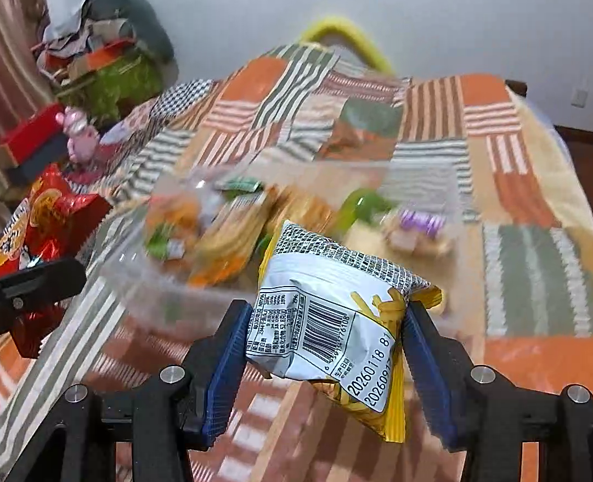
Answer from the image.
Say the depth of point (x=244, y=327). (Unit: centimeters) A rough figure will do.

10 cm

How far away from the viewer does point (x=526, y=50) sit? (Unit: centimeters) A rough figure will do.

112 cm

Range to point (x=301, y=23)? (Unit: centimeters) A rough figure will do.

135 cm

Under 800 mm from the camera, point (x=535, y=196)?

Yes

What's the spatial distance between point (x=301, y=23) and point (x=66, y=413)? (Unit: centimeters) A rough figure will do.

167 cm

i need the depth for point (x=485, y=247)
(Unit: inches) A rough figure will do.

10 in

